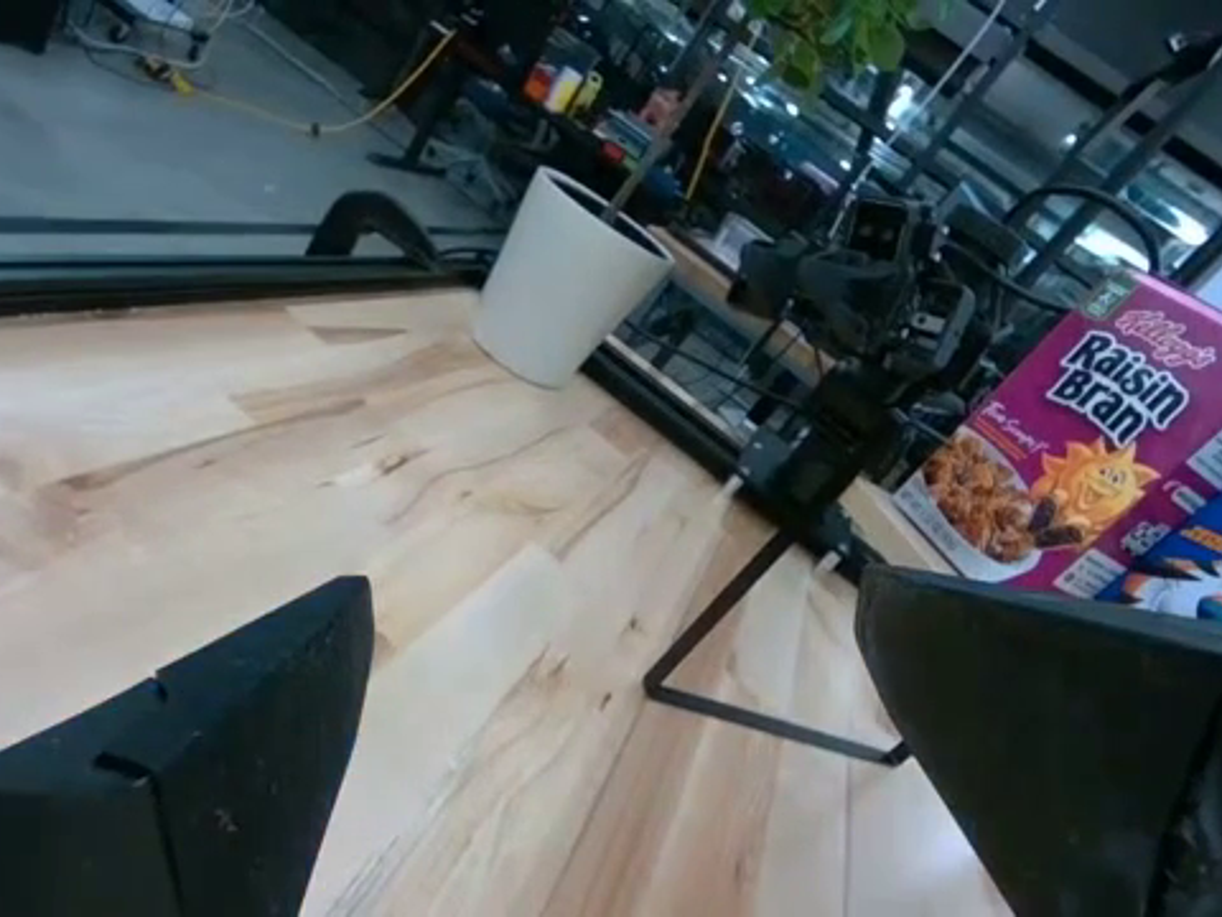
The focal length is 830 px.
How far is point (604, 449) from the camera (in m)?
0.683
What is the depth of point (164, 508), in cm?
33.2
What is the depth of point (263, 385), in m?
0.452
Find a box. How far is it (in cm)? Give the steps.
Pixel: (1154, 393)
Edges: (1032, 355), (1175, 524)
Size in pixels = sqrt((1175 - 1032)**2 + (524 - 355)**2) = 221 px
Physical size ~ 8.3 cm
Distance = focal length * physical size / size in pixels = 830 * 8.3 / 221 = 31.2 cm
